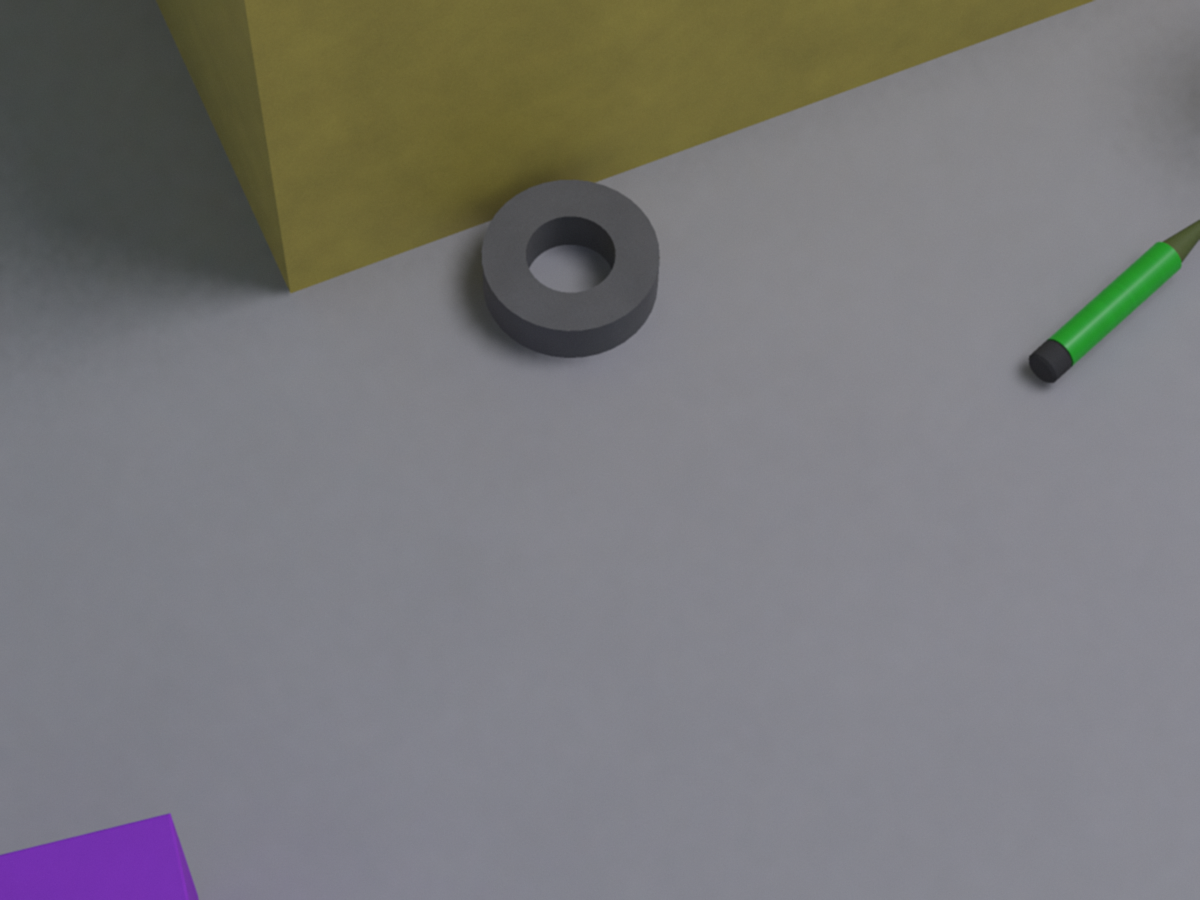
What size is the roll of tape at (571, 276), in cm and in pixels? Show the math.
Real size ≈ 6.6 cm
Opposite edges: (571, 180), (571, 357)
Size in pixels = 357 - 180 = 177 px
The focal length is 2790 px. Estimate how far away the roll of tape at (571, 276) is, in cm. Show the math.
Depth = focal length * real size / size in pixels = 2790 * 6.6 / 177 = 104.0 cm
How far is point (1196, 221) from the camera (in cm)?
101.5
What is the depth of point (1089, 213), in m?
1.03
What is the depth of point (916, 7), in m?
1.02
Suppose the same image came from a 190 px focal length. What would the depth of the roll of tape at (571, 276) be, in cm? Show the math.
Depth = focal length * real size / size in pixels = 190 * 6.6 / 177 = 7.1 cm
